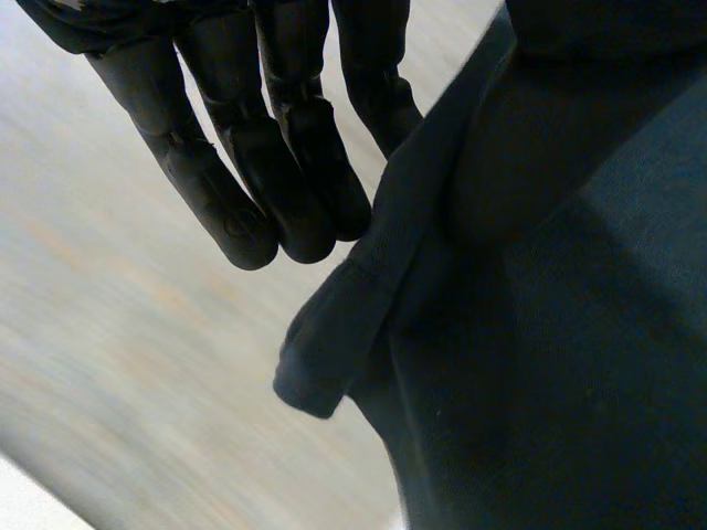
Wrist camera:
What's the distance to the spot at 182,212 from the camera position in cm?
36.2

Need depth of the spot at 278,335 from the camera. Answer in cm.
39.6

Range to the spot at 177,205 in cm?
36.1

What's the as-the-crow-flies distance from the spot at 177,205 to the spot at 278,335 in cm?
14.2

